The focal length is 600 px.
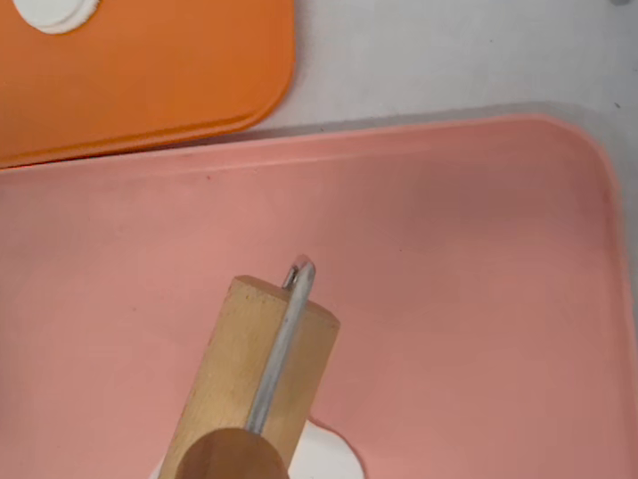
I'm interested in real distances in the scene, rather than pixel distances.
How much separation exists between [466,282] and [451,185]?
0.142 feet

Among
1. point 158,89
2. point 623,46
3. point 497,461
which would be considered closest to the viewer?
point 497,461

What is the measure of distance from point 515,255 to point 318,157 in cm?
10.4

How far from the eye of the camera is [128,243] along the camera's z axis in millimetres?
329

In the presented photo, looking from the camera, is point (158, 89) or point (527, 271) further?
point (158, 89)

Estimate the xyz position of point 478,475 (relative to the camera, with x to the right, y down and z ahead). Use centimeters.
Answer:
(6.4, 9.2, 26.7)

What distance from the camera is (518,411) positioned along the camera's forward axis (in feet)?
0.881

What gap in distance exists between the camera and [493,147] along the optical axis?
29.3 centimetres

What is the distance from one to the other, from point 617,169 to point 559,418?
10.3 centimetres

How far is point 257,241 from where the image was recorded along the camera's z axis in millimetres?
311

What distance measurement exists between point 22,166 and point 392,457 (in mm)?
274

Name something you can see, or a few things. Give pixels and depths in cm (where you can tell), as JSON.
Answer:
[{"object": "pink tray", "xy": [470, 276], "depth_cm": 28.4}, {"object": "dough", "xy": [334, 475], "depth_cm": 27.9}, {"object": "wooden rolling pin", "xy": [256, 369]}]

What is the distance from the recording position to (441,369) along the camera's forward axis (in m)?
0.279

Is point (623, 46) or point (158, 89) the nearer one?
point (623, 46)

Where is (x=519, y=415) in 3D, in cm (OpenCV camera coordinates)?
(8.2, 6.8, 26.8)

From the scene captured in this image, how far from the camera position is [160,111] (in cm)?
34.2

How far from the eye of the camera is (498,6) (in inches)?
12.11

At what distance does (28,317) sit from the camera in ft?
1.100
